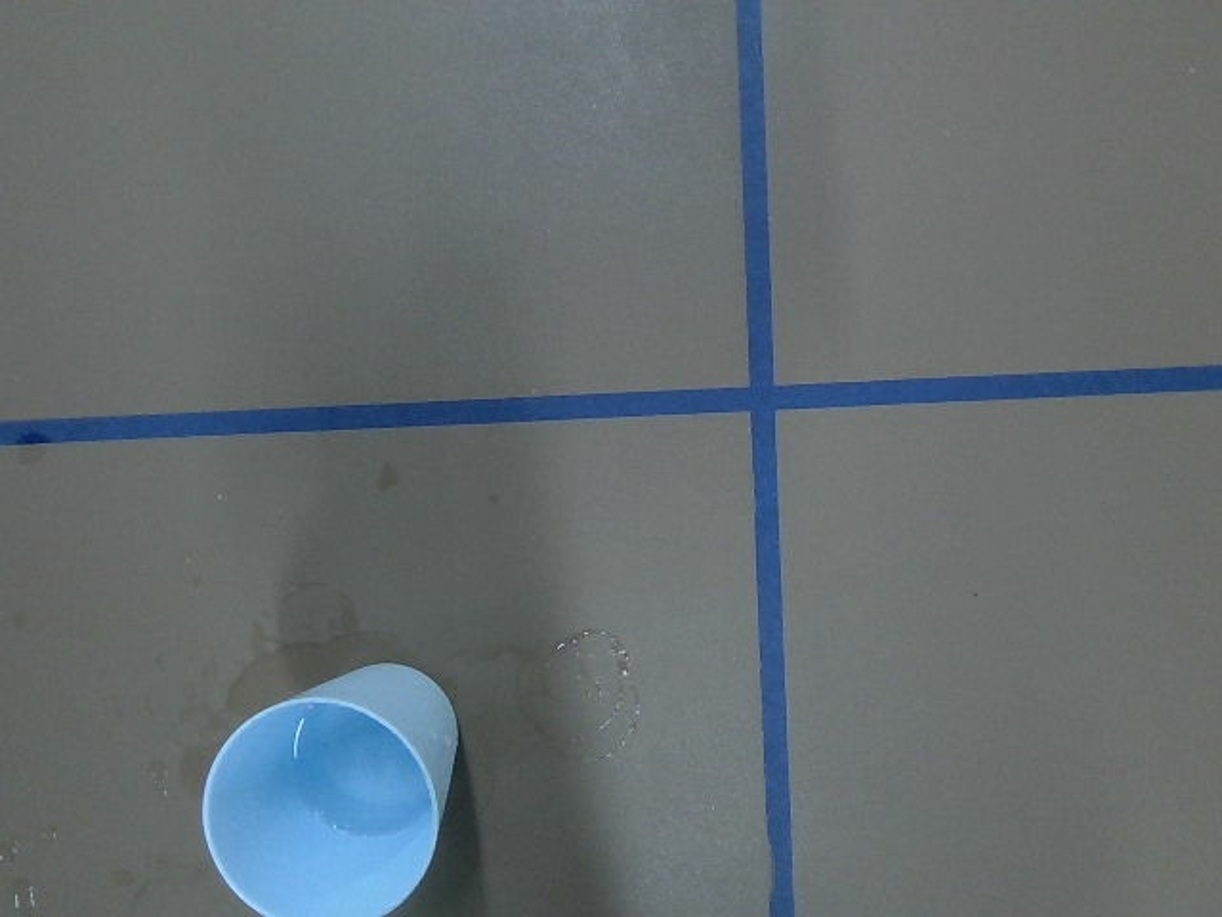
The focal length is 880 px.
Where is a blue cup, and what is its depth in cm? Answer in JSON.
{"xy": [325, 791], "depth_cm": 35.0}
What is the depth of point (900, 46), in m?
0.351
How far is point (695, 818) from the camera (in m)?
0.364
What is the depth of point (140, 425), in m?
0.365
